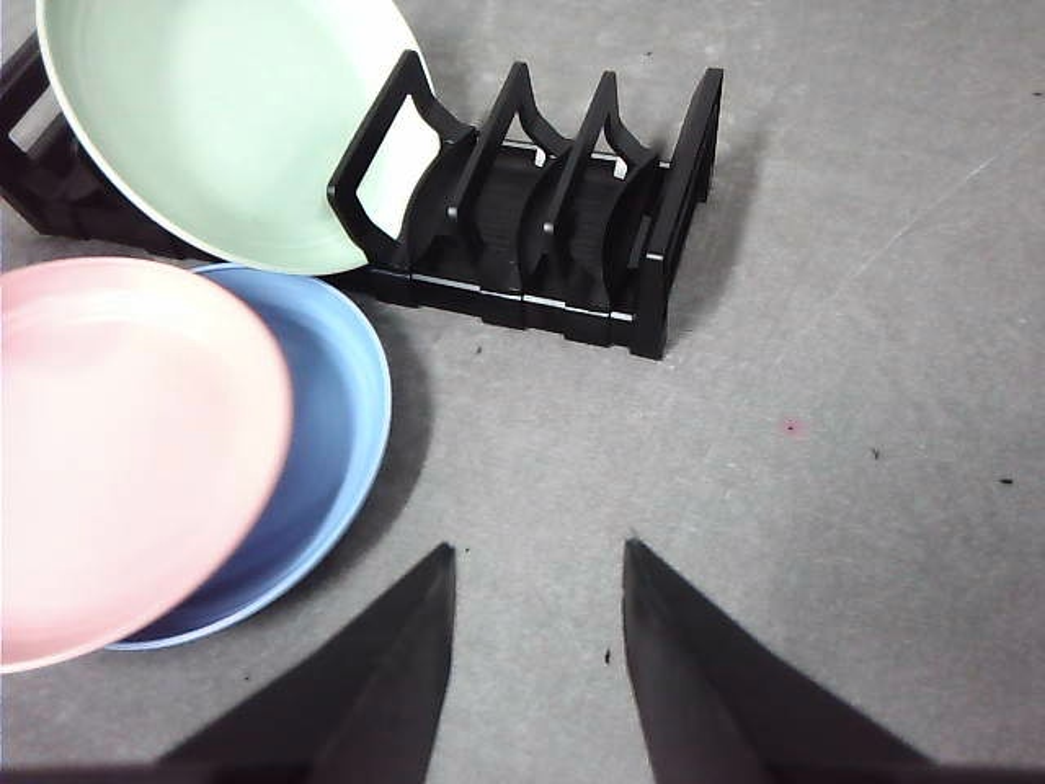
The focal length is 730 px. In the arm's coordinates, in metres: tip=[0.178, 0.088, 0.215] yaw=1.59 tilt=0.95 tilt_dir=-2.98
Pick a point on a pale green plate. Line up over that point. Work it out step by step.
Pale green plate: pixel (219, 110)
Going straight down, the gripper lands at: (630, 735)
Offset right in the picture: about -0.183 m
Offset up in the picture: about 0.278 m
Picture right, in the arm's axes = (cos(yaw), sin(yaw)) = (cos(1.59), sin(1.59)) = (-0.019, 1.000)
Picture up, in the arm's axes = (-sin(yaw), cos(yaw)) = (-1.000, -0.019)
Move = offset right * picture right + offset up * picture up = -0.183 * (-0.019, 1.000) + 0.278 * (-1.000, -0.019) = (-0.275, -0.188) m
Target = tip + move = (0.178, 0.088) + (-0.275, -0.188) = (-0.097, -0.100) m
Distance to move = sqrt((-0.275)^2 + (-0.188)^2) = 0.333 m
Lined up before the move (within 0.02 m)? 0.333 >= 0.02, so no
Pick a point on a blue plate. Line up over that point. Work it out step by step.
Blue plate: pixel (332, 347)
Going straight down, the gripper lands at: (630, 735)
Offset right in the picture: about -0.139 m
Offset up in the picture: about 0.179 m
Picture right, in the arm's axes = (cos(yaw), sin(yaw)) = (cos(1.59), sin(1.59)) = (-0.019, 1.000)
Picture up, in the arm's axes = (-sin(yaw), cos(yaw)) = (-1.000, -0.019)
Move = offset right * picture right + offset up * picture up = -0.139 * (-0.019, 1.000) + 0.179 * (-1.000, -0.019) = (-0.176, -0.142) m
Target = tip + move = (0.178, 0.088) + (-0.176, -0.142) = (0.002, -0.054) m
Distance to move = sqrt((-0.176)^2 + (-0.142)^2) = 0.226 m
Lined up before the move (within 0.02 m)? 0.226 >= 0.02, so no
